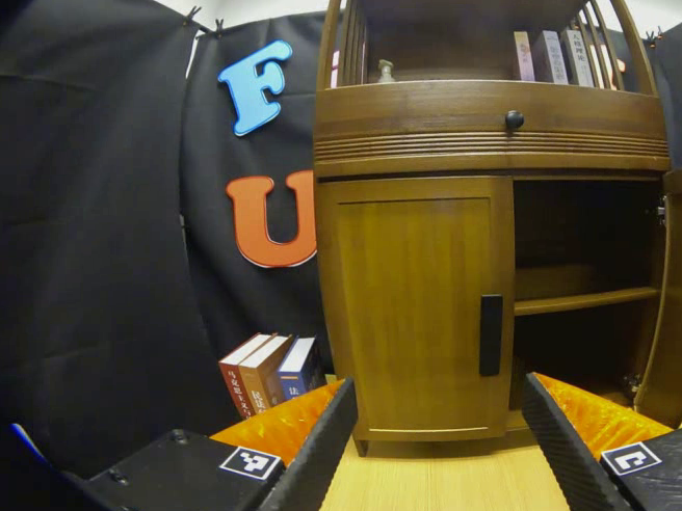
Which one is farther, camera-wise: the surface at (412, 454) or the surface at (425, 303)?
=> the surface at (412, 454)
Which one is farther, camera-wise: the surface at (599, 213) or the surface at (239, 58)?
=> the surface at (239, 58)
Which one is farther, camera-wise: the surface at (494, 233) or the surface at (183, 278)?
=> the surface at (183, 278)
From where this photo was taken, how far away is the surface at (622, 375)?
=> The depth is 43.1 cm.
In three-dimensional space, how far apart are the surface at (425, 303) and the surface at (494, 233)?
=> Looks like 14.3 cm.
